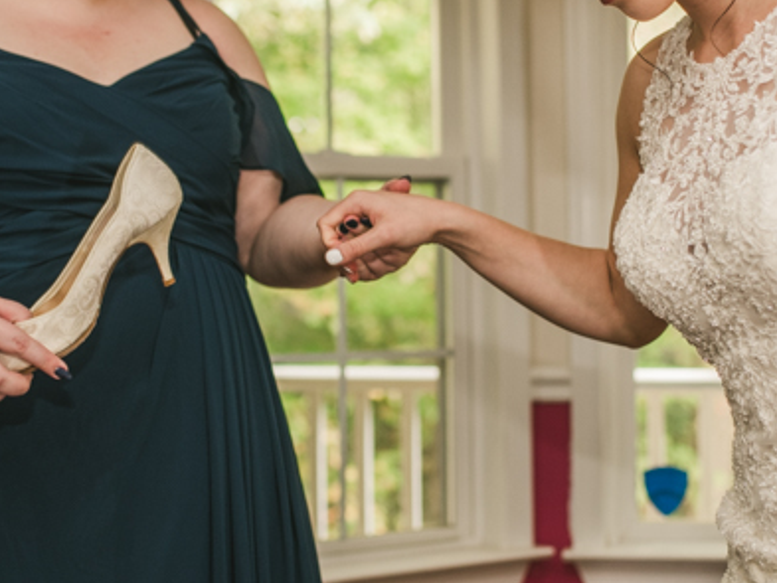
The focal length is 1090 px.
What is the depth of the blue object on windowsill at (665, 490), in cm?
279.5
